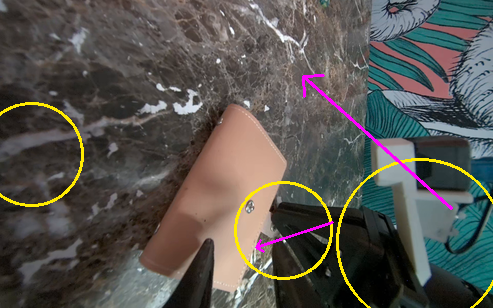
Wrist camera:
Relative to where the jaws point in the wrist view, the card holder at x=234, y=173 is 2.1 cm up.
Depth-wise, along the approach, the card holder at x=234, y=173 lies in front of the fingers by 3.6 cm.
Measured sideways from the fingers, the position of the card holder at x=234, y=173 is 0.3 cm to the left.
